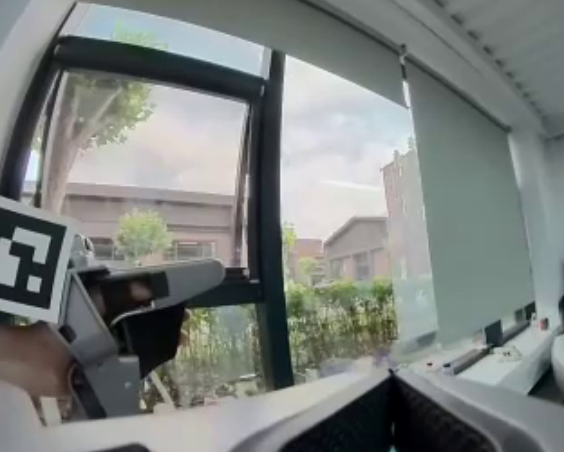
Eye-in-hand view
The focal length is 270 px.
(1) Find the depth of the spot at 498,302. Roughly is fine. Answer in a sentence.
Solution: The image puts the spot at 498,302 at a depth of 1.5 m.
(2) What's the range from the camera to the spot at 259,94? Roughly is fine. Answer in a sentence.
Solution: From the look of it, the spot at 259,94 is 1.2 m from the camera.
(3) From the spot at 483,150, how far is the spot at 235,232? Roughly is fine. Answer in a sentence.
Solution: The distance separating the spot at 483,150 and the spot at 235,232 is roughly 2.1 m.
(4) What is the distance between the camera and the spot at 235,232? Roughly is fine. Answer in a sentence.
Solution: The spot at 235,232 is at a depth of 1.1 m.
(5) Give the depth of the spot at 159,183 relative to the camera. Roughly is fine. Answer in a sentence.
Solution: The depth of the spot at 159,183 is 1.0 m.
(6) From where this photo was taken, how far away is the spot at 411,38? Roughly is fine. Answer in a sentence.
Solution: The depth of the spot at 411,38 is 1.5 m.
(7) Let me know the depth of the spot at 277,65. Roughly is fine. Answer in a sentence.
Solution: The z-distance from the camera to the spot at 277,65 is 1.2 m.
